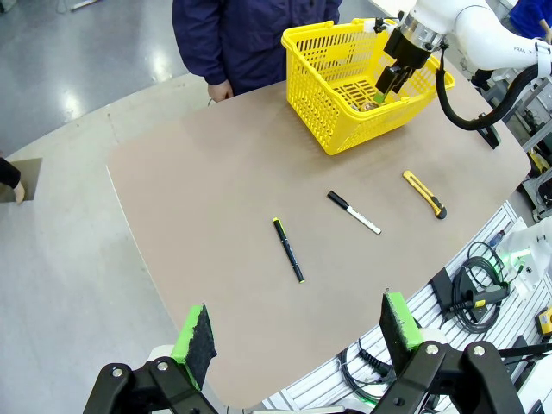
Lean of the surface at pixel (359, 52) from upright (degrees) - 6°
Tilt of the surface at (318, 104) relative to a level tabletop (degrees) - 81°
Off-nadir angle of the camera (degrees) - 25°
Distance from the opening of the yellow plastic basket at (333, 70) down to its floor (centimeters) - 18.3 cm
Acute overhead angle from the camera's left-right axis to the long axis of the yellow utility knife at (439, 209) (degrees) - 52°
